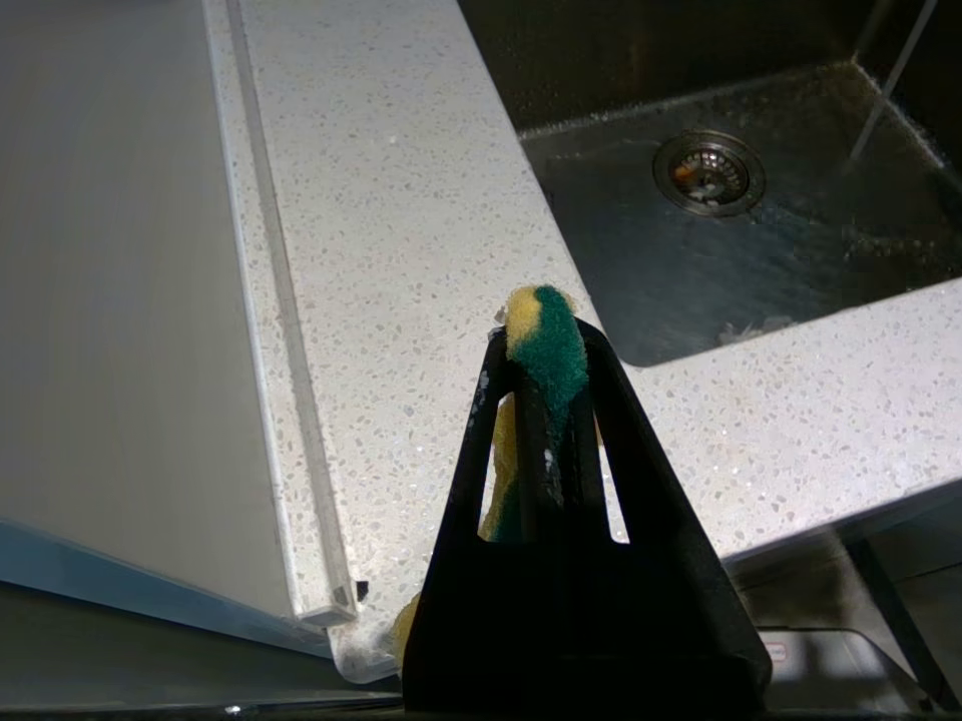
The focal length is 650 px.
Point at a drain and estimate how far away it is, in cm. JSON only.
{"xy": [709, 173], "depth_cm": 69.8}
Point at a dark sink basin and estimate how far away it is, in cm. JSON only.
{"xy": [691, 103], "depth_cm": 73.2}
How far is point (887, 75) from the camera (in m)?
0.74
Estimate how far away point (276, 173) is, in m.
0.41
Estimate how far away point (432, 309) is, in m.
0.36
